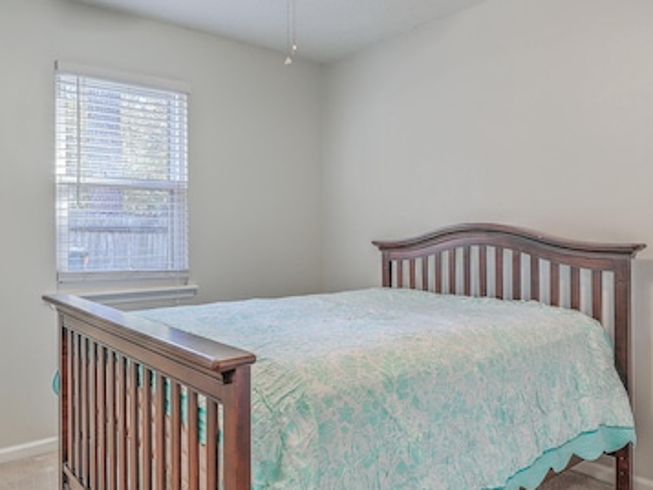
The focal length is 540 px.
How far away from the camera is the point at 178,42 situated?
129 inches

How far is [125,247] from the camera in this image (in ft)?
10.2

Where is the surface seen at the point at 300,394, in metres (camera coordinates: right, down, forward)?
(-0.07, 0.37, 1.34)

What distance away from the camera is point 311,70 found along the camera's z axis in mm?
4053

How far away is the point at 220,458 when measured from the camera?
1251 millimetres

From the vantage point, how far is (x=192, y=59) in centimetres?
336

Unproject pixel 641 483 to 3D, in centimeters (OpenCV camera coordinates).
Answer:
(138, 105, 255)

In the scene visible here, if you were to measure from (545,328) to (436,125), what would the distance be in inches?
61.5

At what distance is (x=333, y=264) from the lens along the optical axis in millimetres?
4045

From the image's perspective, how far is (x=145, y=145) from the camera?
316 cm

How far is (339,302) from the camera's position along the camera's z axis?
105 inches

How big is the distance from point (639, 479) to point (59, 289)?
2965 millimetres

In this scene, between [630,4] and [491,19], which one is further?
[491,19]

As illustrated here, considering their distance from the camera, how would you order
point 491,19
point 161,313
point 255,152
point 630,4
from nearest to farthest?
1. point 161,313
2. point 630,4
3. point 491,19
4. point 255,152

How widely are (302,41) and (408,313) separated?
2.12 m

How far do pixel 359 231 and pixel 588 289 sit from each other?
1.61 m

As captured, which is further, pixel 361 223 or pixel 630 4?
pixel 361 223

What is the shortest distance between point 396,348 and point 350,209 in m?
2.30

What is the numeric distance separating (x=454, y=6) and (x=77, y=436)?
114 inches

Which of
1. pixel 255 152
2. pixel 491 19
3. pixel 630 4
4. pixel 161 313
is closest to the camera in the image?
pixel 161 313

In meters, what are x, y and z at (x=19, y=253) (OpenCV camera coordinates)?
(-1.61, 0.04, 2.70)

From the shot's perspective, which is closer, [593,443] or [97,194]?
[593,443]

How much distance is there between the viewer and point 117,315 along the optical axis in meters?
1.71
